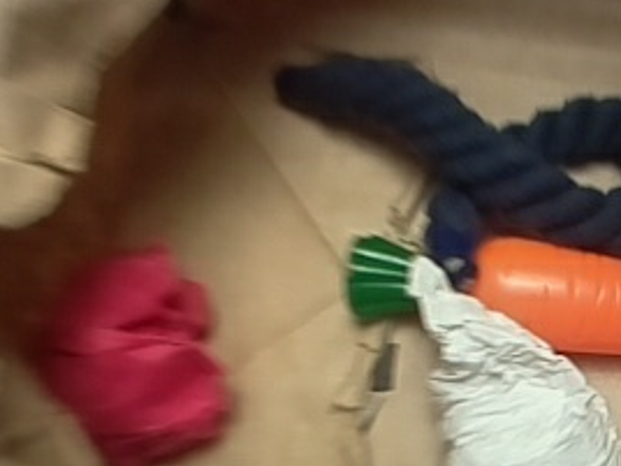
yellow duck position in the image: no yellow duck visible
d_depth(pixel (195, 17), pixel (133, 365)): 69mm
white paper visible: Y
